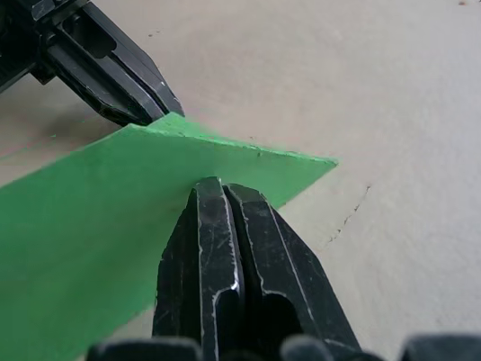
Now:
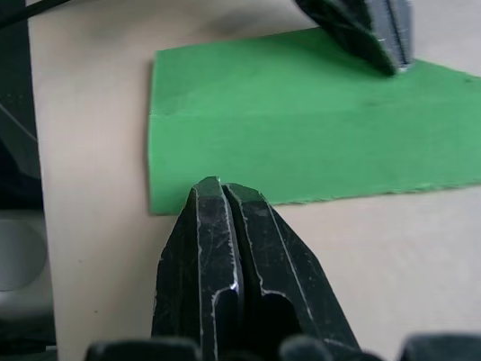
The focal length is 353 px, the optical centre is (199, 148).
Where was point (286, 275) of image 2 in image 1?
on the gripper
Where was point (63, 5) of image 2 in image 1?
out of view
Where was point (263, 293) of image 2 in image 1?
on the gripper
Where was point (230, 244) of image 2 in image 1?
on the gripper
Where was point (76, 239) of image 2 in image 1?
out of view
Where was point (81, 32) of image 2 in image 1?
out of view
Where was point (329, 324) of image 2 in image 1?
on the gripper
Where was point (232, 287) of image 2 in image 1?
on the gripper
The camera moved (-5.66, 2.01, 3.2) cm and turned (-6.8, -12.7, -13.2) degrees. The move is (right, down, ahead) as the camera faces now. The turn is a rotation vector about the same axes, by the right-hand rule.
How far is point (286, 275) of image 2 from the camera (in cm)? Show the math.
Match in image 1: it moves with the camera, so can't triangulate
Estimated depth ≈ 6.1 cm
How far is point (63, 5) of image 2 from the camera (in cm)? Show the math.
Match in image 1: out of view, so can't triangulate
Estimated depth ≈ 17.8 cm
